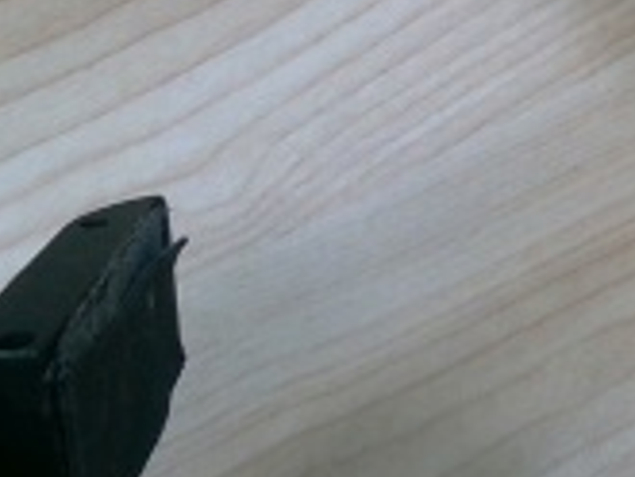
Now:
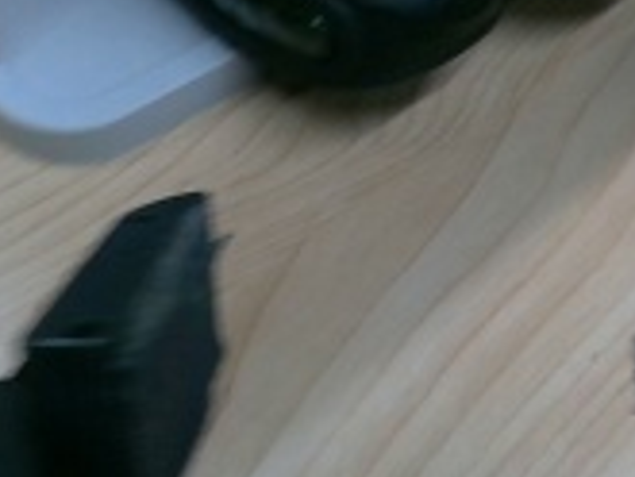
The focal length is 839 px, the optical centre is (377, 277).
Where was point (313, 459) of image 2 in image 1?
out of view
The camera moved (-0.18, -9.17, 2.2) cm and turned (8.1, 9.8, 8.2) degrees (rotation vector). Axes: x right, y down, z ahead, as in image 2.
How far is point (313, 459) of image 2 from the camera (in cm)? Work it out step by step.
In image 1: out of view, so can't triangulate
Depth by eye ≈ 17.0 cm
